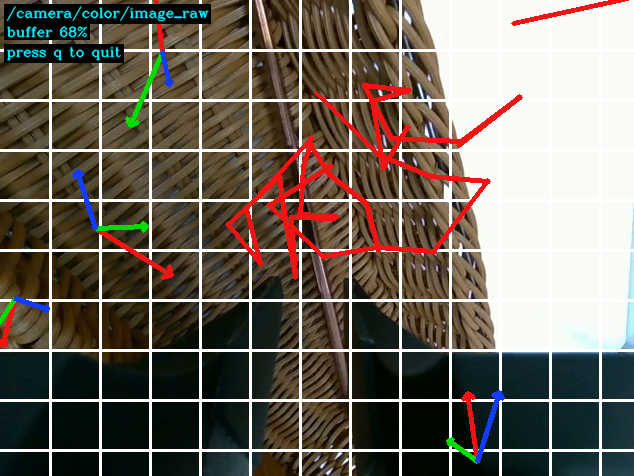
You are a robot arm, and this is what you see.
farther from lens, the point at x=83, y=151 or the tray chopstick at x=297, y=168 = the tray chopstick at x=297, y=168
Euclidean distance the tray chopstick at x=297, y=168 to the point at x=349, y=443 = 17.2 cm
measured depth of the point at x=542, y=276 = 34.6 cm
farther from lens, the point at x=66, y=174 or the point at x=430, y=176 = the point at x=430, y=176
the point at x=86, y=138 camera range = 12.0 cm
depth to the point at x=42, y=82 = 11.0 cm
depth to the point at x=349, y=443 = 23.3 cm
